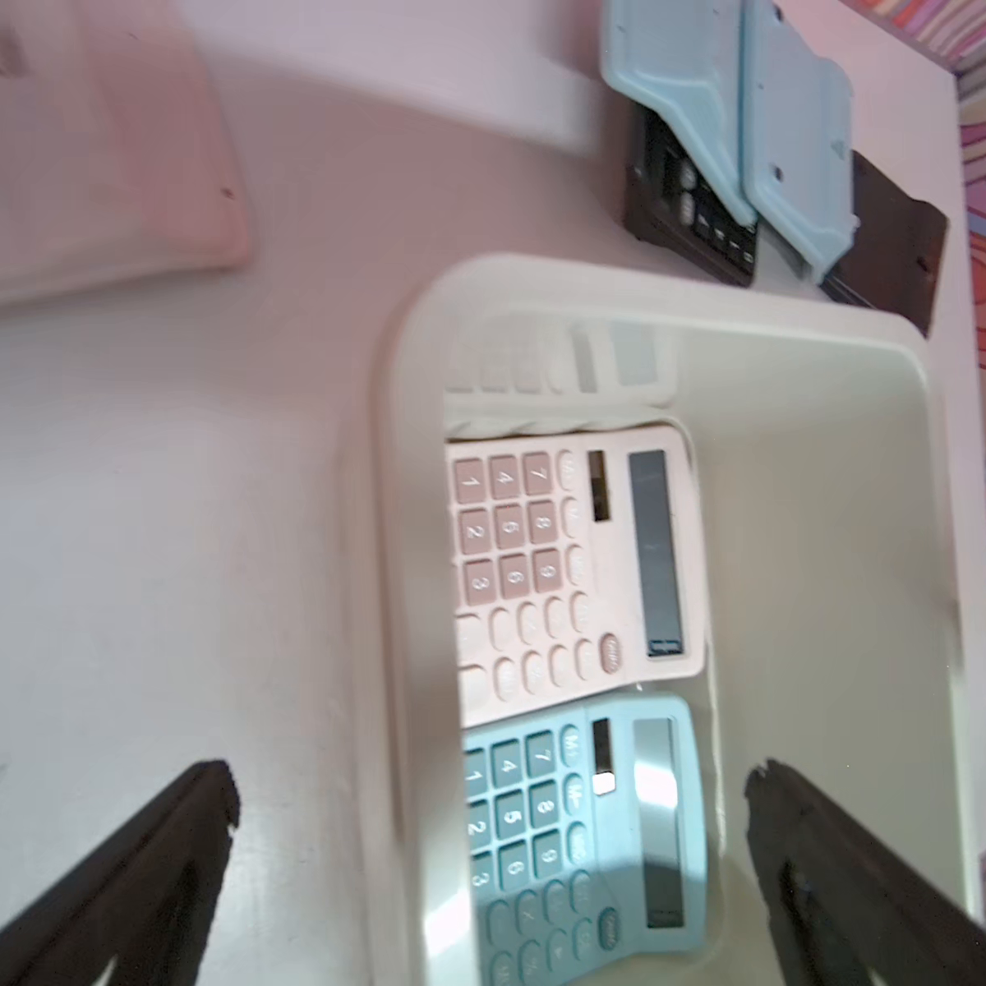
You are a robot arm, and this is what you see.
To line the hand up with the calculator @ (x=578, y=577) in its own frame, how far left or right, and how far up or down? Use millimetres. Right 43 millimetres, down 64 millimetres
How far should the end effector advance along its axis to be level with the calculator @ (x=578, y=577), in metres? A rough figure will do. Approx. 0.15 metres
